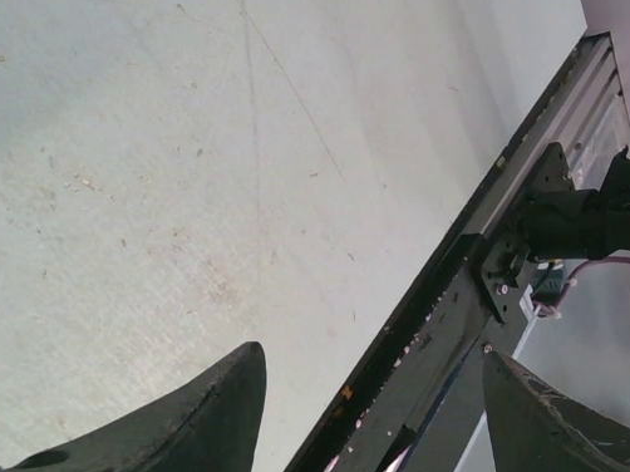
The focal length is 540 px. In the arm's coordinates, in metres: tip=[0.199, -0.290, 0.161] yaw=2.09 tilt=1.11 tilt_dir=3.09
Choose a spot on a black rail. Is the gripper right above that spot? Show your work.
Black rail: pixel (437, 333)
Where the gripper would land: (137, 329)
Offset right in the image ≈ 0.234 m
Offset up in the image ≈ -0.018 m
Image right, in the arm's axes = (cos(yaw), sin(yaw)) = (cos(2.09), sin(2.09)) = (-0.496, 0.868)
Image up, in the arm's axes = (-sin(yaw), cos(yaw)) = (-0.868, -0.496)
Move = offset right · image right + offset up · image up = 0.234 · (-0.496, 0.868) + (-0.018) · (-0.868, -0.496) = (-0.100, 0.212) m
Target = tip + move = (0.199, -0.290) + (-0.100, 0.212) = (0.099, -0.078) m
Distance to move = √((-0.100)² + 0.212²) = 0.234 m
Lined up (within 0.02 m)? 0.234 ≥ 0.02, so no
